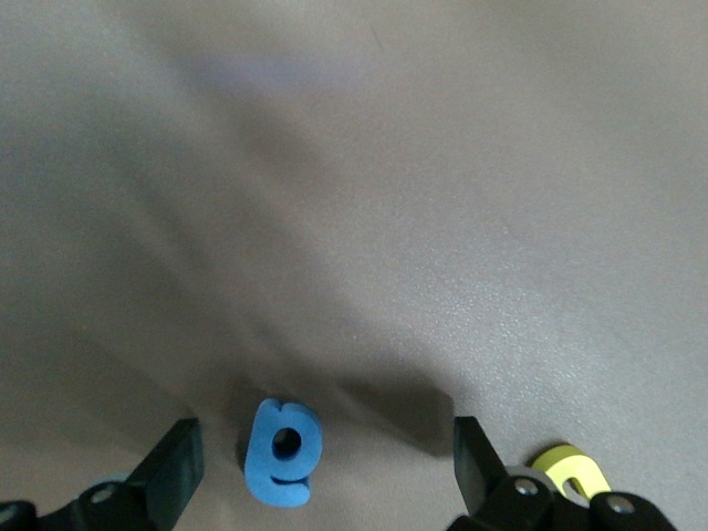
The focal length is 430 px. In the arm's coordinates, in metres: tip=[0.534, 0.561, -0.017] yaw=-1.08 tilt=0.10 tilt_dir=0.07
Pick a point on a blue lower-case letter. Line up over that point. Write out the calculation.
Blue lower-case letter: pixel (284, 454)
Spot straight below the gripper: (328, 423)
Error right in the picture ≈ -0.015 m
Error up in the picture ≈ -0.002 m
Picture right, in the arm's axes = (cos(yaw), sin(yaw)) = (cos(-1.08), sin(-1.08)) = (0.471, -0.882)
Picture up, in the arm's axes = (-sin(yaw), cos(yaw)) = (0.882, 0.471)
Move = error right · picture right + error up · picture up = -0.015 · (0.471, -0.882) + (-0.002) · (0.882, 0.471) = (-0.009, 0.012) m
Goal = tip + move = (0.534, 0.561) + (-0.009, 0.012) = (0.525, 0.573) m
Distance to move = √((-0.009)² + 0.012²) = 0.015 m
Already lined up (within 0.02 m)? 0.015 < 0.02, so yes
